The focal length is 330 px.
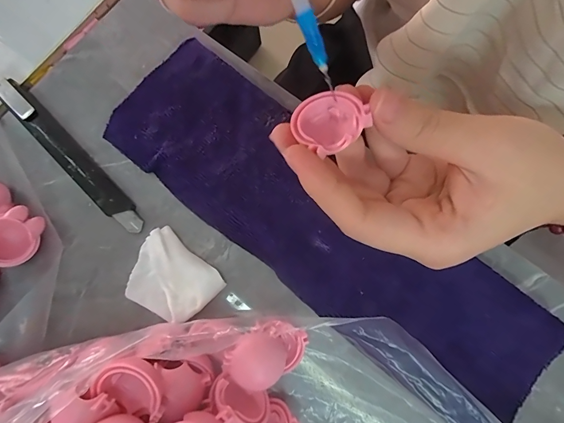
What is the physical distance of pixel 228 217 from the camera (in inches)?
7.64

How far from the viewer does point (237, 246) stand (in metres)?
0.198

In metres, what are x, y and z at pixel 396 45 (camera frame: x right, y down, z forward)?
(0.072, -0.105, 0.211)

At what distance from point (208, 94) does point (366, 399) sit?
199 millimetres

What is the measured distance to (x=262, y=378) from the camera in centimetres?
16.1

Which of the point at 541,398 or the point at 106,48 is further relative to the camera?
the point at 106,48

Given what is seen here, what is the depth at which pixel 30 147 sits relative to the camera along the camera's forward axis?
214 millimetres

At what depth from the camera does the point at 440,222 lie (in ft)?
0.443

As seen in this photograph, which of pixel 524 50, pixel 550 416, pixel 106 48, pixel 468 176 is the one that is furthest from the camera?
pixel 106 48

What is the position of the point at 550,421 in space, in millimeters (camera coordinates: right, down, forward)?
(136, 107, 170)

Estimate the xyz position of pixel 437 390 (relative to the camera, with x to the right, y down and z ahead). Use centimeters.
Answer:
(7.5, 8.6, 16.1)

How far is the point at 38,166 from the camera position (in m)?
0.212

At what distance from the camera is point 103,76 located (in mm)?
223

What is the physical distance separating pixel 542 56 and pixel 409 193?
120 mm

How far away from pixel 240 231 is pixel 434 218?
0.103 metres

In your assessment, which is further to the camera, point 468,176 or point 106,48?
point 106,48

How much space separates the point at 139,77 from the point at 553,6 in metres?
0.243

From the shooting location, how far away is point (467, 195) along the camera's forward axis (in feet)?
0.452

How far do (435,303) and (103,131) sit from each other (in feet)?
0.741

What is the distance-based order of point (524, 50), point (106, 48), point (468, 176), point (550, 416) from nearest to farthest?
point (468, 176) → point (550, 416) → point (524, 50) → point (106, 48)

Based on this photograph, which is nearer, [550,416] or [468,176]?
[468,176]

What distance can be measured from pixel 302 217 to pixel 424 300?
0.261ft

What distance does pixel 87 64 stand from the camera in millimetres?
226
